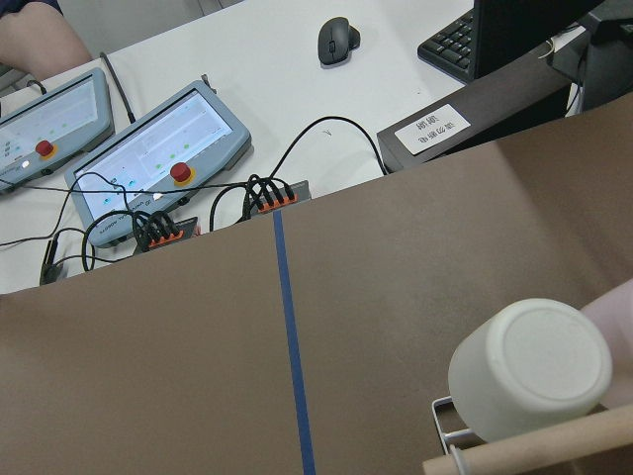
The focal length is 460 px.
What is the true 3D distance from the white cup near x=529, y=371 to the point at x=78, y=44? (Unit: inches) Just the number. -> 51.7
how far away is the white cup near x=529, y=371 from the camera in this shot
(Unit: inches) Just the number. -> 8.5
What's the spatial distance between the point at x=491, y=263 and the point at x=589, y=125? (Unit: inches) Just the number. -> 7.4
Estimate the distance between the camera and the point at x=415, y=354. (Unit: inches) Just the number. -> 15.5
